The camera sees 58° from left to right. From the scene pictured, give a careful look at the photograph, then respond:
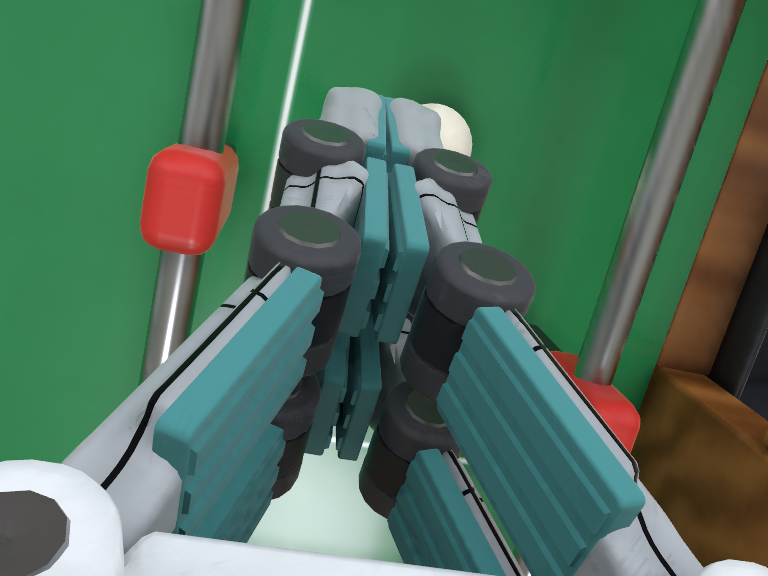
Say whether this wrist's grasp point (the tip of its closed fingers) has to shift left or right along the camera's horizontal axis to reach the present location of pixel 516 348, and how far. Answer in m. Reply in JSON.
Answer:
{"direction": "right", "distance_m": 0.021}

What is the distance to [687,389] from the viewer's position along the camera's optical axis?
0.320 m

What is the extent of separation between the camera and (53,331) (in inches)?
12.04

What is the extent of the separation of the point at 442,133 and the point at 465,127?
0.042ft

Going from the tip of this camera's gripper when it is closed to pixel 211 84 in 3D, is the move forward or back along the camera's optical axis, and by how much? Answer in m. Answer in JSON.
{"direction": "forward", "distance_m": 0.055}

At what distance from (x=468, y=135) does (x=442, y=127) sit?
0.013 m

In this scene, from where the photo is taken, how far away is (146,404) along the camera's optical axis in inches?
2.63

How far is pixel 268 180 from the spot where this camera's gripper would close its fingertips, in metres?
0.160

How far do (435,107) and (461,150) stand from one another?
20mm

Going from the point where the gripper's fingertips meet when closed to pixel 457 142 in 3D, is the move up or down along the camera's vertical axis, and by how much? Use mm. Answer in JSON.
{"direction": "up", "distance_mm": 44}

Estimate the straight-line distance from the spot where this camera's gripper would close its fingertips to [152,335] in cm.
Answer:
10.7

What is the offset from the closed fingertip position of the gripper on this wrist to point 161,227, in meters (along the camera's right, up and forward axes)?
(-0.057, 0.004, 0.046)

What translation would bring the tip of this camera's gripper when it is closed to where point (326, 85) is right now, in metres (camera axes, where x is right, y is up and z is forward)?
(-0.019, 0.072, 0.141)

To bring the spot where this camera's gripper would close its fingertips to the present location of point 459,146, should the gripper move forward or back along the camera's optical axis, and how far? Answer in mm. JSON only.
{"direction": "forward", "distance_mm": 123}

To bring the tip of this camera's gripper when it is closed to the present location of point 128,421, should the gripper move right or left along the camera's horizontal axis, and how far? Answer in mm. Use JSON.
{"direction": "left", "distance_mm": 19}

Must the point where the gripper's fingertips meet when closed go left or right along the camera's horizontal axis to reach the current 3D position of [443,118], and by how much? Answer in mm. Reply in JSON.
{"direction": "right", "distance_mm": 28}

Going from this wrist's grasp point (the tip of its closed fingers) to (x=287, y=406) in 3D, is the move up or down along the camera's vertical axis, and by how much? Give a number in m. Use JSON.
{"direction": "down", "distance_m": 0.031}

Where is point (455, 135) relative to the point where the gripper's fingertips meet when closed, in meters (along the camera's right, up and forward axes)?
(0.033, 0.047, 0.122)

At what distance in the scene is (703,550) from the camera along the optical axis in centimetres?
28.6

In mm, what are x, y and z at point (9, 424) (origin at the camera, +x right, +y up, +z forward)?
(-171, -62, 316)
